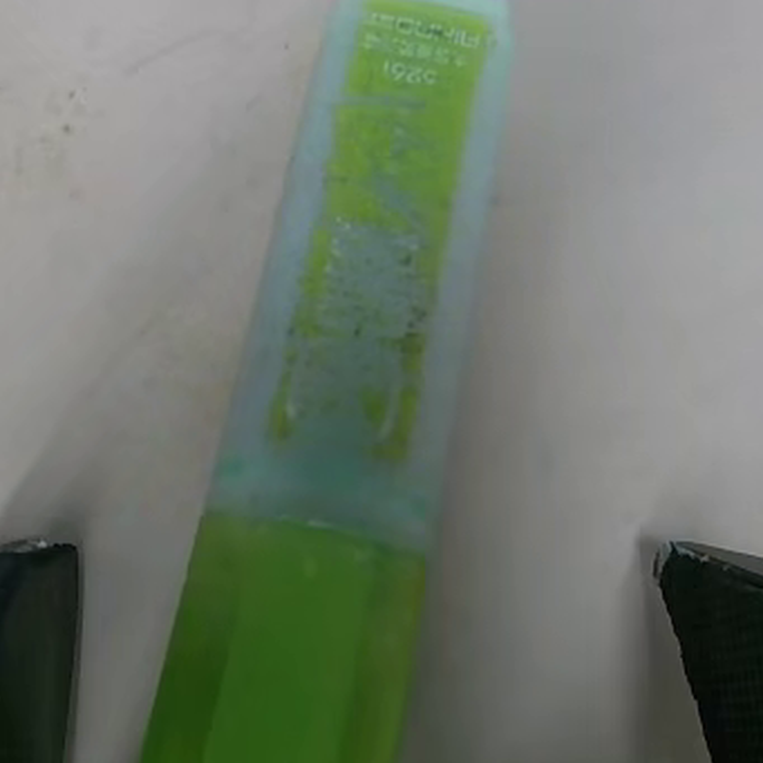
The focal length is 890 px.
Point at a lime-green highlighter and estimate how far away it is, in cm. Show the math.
Position in the image: (338, 450)
Edges: (234, 398), (447, 449)
Apparent span = √((447 − 234)² + (449 − 398)²) = 219 px
Real span ≈ 2.4 cm
Distance = focal length × real span / apparent span = 890 × 2.4 / 219 = 9.8 cm
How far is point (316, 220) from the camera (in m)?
0.101
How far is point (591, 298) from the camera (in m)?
0.108
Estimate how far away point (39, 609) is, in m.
0.077
